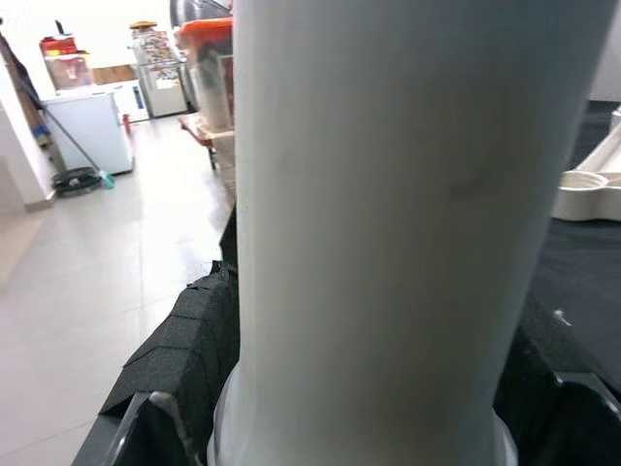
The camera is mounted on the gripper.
Taking depth into account, the leg seen at (408,234) and the point at (606,240) are 40.2 cm apart.
distance from the point at (368,180) to the point at (343,308) is roughly 1.9 cm
In this image, the depth of the leg seen at (408,234) is roughly 5.2 cm.
The point at (189,385) lies at roughly 6.2 cm from the camera.
